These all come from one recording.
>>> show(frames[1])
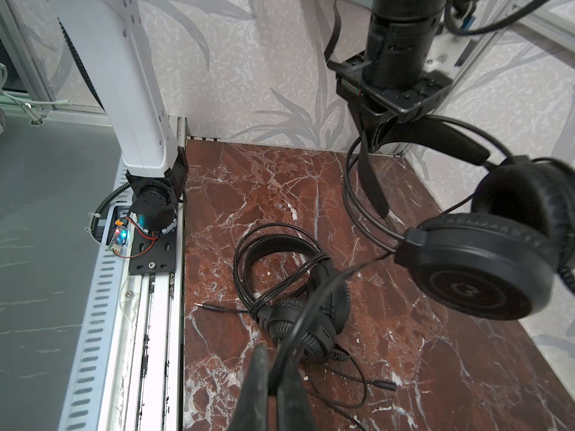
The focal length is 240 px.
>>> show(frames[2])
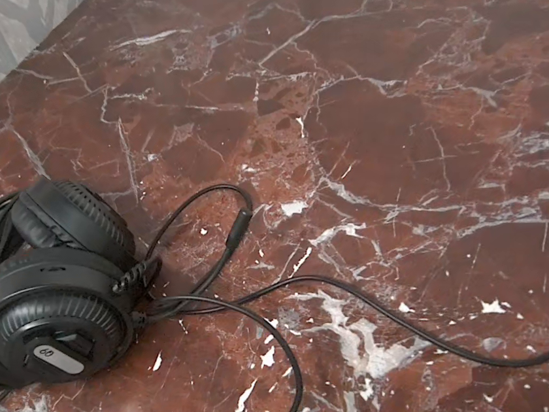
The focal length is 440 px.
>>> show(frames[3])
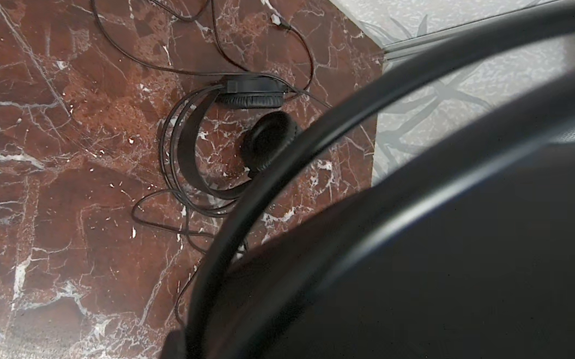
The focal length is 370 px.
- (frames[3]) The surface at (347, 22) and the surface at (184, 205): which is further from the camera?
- As for the surface at (347, 22) and the surface at (184, 205), the farther away is the surface at (347, 22).
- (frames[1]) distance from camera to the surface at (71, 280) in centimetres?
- The camera is separated from the surface at (71, 280) by 34.2 cm.
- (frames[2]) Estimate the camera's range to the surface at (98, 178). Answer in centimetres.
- The camera is separated from the surface at (98, 178) by 45.9 cm.
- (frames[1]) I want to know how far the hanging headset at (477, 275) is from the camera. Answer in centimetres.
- Measured from the camera, the hanging headset at (477, 275) is 20.6 cm away.
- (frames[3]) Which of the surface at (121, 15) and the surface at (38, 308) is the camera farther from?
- Of the surface at (121, 15) and the surface at (38, 308), the more remote from the camera is the surface at (121, 15).
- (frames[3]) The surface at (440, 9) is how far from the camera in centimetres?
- The camera's distance to the surface at (440, 9) comes out to 89.1 cm.
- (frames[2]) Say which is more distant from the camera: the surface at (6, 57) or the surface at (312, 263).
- From the camera's viewpoint, the farther of the surface at (6, 57) and the surface at (312, 263) is the surface at (6, 57).
